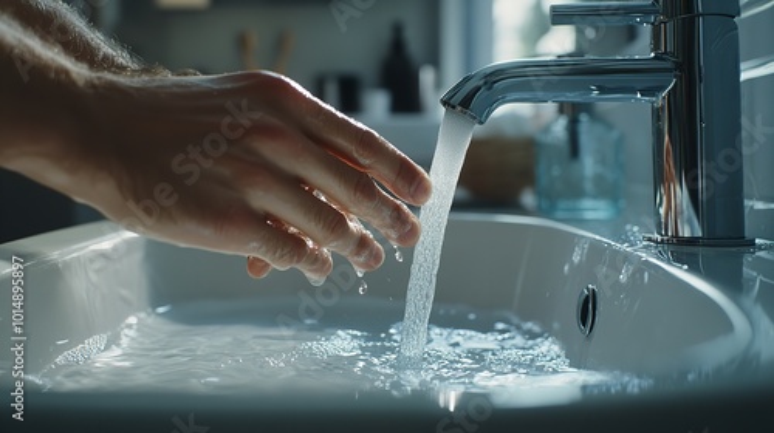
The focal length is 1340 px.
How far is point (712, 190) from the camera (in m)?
0.819
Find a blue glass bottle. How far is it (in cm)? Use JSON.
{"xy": [579, 166], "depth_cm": 123.7}
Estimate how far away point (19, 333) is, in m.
0.790
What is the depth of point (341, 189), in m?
0.698
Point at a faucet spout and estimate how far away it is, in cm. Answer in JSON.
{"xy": [562, 84], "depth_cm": 81.1}
